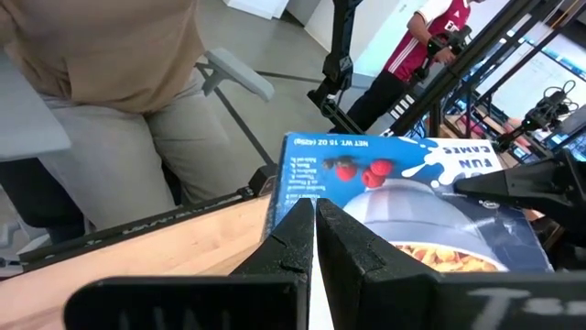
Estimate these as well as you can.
Looking at this photo, what's the depth of the spot at pixel [508, 103]? -> around 3.22 m
For this image, determine the depth of the spot at pixel [455, 242]. -> around 0.22 m
So how far away from us is the spot at pixel [520, 95] in this picture? -> around 3.16 m
Depth estimate for the spot at pixel [500, 20], please. -> around 0.63 m
